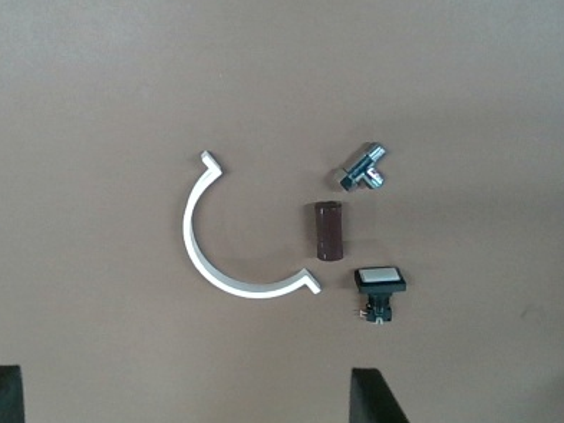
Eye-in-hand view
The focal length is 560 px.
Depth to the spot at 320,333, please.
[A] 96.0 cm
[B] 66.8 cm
B
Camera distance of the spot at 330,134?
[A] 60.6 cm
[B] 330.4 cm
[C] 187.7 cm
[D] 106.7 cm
A
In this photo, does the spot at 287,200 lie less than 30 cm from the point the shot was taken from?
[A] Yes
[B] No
B
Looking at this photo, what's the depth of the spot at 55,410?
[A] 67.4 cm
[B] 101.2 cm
A
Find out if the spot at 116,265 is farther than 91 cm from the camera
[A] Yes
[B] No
B
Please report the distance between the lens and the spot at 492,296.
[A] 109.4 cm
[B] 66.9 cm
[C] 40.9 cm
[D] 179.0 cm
B
